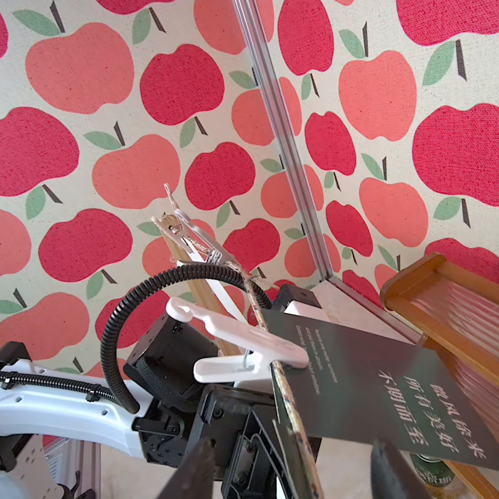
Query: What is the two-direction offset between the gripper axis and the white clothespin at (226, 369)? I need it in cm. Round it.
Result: left: 4, down: 7
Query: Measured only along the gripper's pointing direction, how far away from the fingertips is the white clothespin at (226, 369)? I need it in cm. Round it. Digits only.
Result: 10
